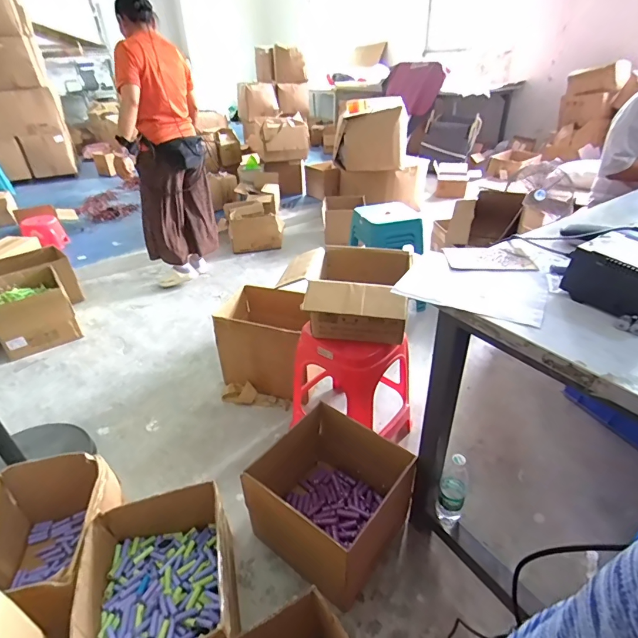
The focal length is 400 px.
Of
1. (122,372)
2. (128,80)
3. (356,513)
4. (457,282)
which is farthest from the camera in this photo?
(128,80)

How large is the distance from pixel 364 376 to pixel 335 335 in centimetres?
16.1

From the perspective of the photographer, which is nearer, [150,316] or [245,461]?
[245,461]

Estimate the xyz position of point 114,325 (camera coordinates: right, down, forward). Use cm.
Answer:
(-124.2, 4.1, 241.5)

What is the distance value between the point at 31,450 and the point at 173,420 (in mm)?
493

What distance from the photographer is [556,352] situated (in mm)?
566

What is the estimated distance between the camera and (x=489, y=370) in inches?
75.99

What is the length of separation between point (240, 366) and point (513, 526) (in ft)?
3.787

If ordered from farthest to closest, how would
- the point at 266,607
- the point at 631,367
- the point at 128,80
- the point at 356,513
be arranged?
1. the point at 128,80
2. the point at 356,513
3. the point at 266,607
4. the point at 631,367

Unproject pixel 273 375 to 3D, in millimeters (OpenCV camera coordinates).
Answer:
(-195, 240, 1699)

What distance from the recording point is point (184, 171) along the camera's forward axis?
257.2 cm

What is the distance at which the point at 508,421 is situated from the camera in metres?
1.567

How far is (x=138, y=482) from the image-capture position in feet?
4.553

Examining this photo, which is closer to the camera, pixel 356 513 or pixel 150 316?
pixel 356 513

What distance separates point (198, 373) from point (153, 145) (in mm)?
1464

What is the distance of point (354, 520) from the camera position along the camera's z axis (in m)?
1.173

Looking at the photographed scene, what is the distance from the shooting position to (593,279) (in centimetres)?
65.2

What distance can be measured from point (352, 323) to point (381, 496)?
55.8 centimetres

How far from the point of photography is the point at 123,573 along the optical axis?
39.42 inches

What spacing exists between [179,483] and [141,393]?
0.586 meters

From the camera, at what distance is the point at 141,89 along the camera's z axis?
2253mm

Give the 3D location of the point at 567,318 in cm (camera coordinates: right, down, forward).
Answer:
(40.3, 0.0, 64.2)

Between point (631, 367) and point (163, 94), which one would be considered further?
point (163, 94)
